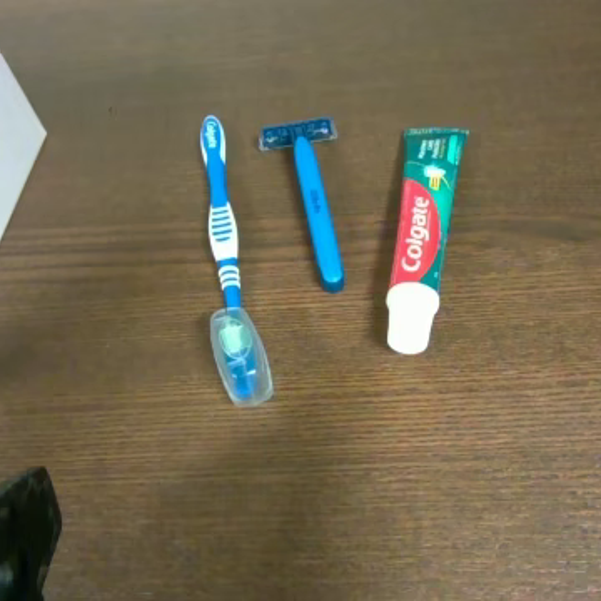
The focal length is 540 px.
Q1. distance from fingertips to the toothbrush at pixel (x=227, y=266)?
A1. 0.168 metres

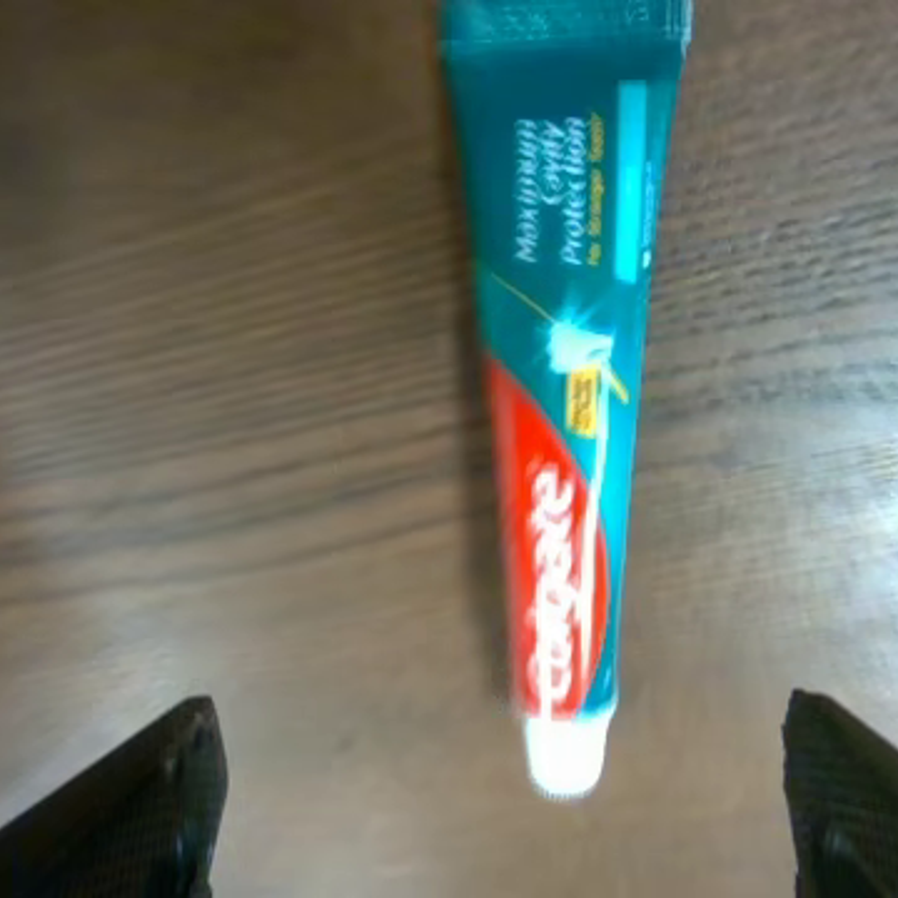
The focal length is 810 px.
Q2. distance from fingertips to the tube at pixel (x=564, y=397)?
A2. 0.055 metres

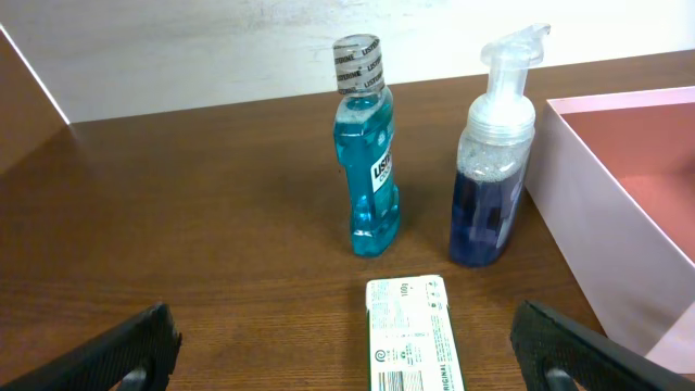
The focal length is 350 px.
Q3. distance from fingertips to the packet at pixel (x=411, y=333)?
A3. 0.156 metres

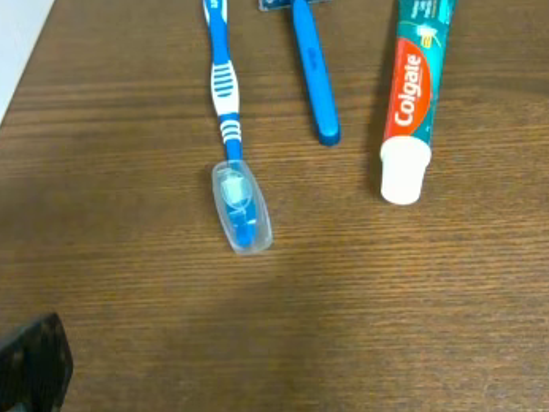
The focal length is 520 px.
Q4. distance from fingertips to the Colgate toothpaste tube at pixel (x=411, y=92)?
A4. 0.160 metres

